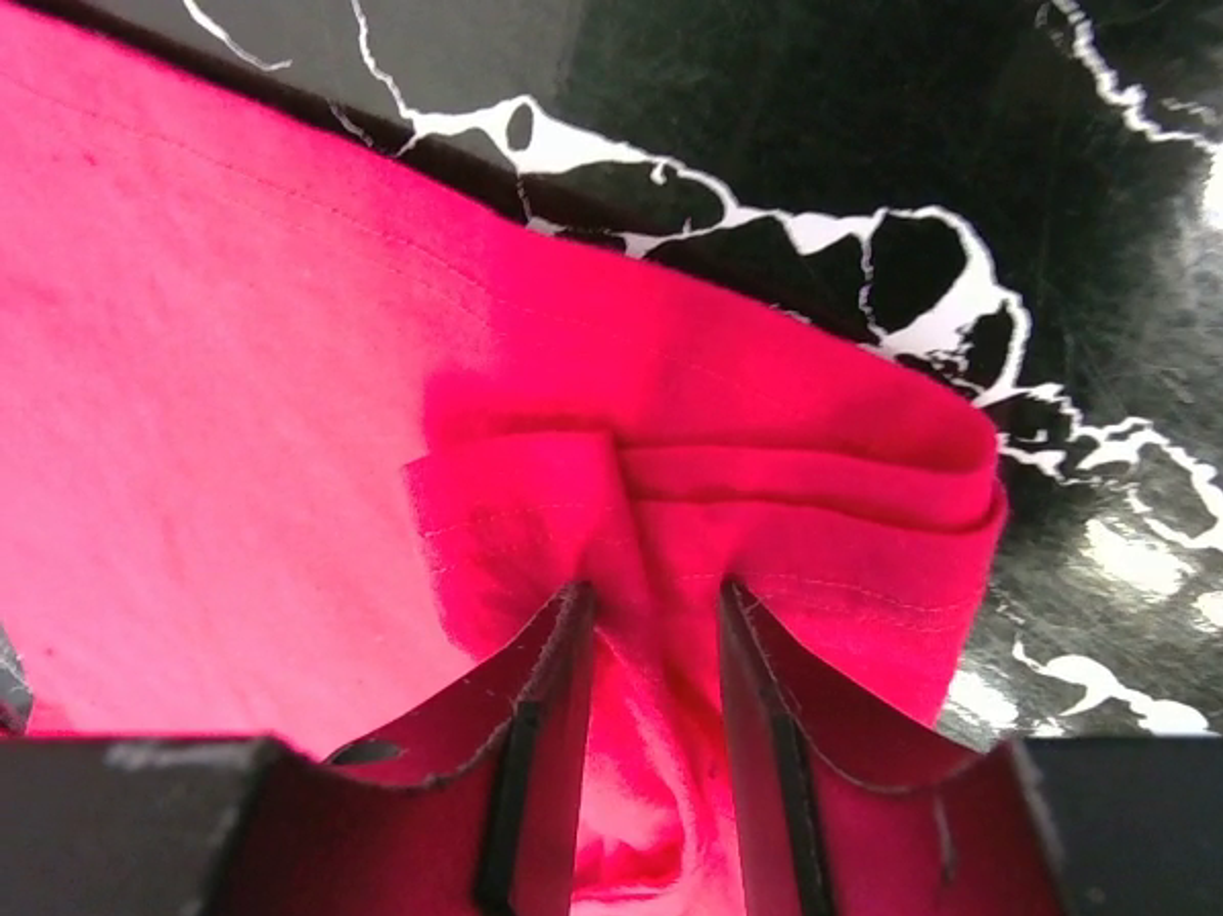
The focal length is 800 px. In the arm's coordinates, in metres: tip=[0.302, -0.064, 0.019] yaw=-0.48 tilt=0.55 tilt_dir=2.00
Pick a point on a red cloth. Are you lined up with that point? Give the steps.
Red cloth: pixel (256, 317)
Spot straight below the gripper: (653, 603)
Error right in the picture ≈ -0.094 m
Error up in the picture ≈ 0.041 m
Picture right, in the arm's axes = (cos(yaw), sin(yaw)) = (cos(-0.48), sin(-0.48)) = (0.887, -0.462)
Picture up, in the arm's axes = (-sin(yaw), cos(yaw)) = (0.462, 0.887)
Move = error right × picture right + error up × picture up = -0.094 × (0.887, -0.462) + 0.041 × (0.462, 0.887) = (-0.064, 0.080) m
Goal = tip + move = (0.302, -0.064) + (-0.064, 0.080) = (0.238, 0.016) m
Length of the move = √((-0.064)² + 0.080²) = 0.102 m
Lined up (within 0.02 m)? 0.102 ≥ 0.02, so no
